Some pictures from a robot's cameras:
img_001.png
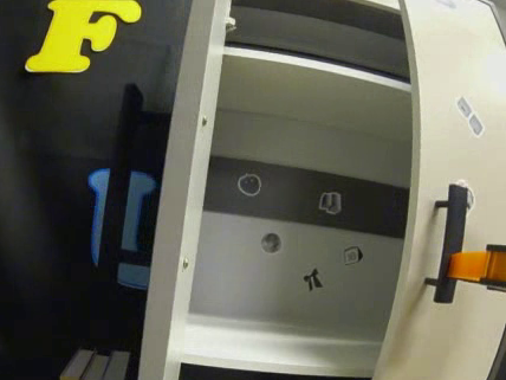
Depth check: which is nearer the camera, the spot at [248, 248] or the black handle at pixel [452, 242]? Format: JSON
{"answer": "black handle at pixel [452, 242]"}
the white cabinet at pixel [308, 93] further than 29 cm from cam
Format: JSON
{"answer": true}
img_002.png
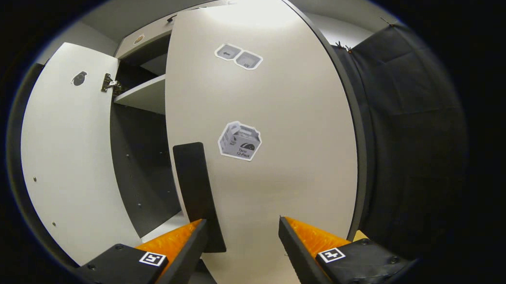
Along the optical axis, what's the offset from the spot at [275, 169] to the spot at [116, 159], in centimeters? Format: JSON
{"answer_cm": 9.0}
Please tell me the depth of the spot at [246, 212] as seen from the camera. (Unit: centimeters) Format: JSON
{"answer_cm": 18.0}
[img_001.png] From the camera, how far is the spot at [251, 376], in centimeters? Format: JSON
{"answer_cm": 63.2}
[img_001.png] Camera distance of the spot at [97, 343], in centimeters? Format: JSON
{"answer_cm": 75.4}
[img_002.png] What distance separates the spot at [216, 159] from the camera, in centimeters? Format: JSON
{"answer_cm": 18.2}
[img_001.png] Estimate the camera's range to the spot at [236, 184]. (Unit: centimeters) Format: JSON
{"answer_cm": 71.5}
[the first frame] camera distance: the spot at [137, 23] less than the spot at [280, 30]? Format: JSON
{"answer": false}
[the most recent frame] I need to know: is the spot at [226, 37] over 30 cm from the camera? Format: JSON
{"answer": false}
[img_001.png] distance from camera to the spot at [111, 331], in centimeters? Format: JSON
{"answer_cm": 76.5}
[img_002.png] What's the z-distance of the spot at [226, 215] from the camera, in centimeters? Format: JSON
{"answer_cm": 17.9}
